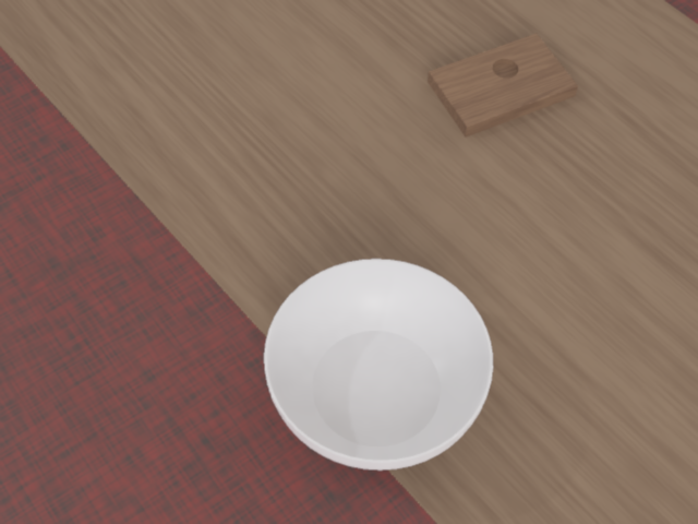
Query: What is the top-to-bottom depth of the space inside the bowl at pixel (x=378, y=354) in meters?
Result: 0.035
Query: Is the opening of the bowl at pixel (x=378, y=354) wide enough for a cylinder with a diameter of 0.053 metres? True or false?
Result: True
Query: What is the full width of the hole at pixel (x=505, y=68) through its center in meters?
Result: 0.017
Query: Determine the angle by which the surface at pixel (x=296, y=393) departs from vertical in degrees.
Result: 49
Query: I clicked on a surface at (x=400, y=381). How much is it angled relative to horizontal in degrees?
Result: 0
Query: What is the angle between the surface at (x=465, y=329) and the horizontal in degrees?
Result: 65
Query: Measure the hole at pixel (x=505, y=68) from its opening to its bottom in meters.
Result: 0.004
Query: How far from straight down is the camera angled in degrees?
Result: 33
